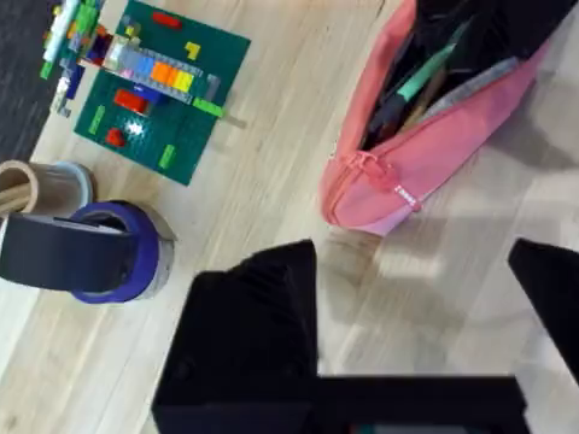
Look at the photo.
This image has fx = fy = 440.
Q: Is the surface at (15, 356) further back in the scene than the blue tape roll at pixel (147, 252)? True or false?
A: True.
Q: Is the bag at pixel (438, 144) further back in the scene than the brown roll at pixel (35, 187)? True or false?
A: False.
Q: Is the surface at (496, 133) further back in the scene than the surface at (141, 164)? True or false?
A: False.
Q: Is the surface at (356, 110) further back in the scene than the surface at (111, 144)? True or false?
A: False.
Q: Is the surface at (124, 367) further back in the scene than the surface at (423, 53)? True or false?
A: True.
Q: Find the distance between the bag at pixel (438, 144) and the brown roll at pixel (35, 187). Report lengths in centimeters.
A: 36.8
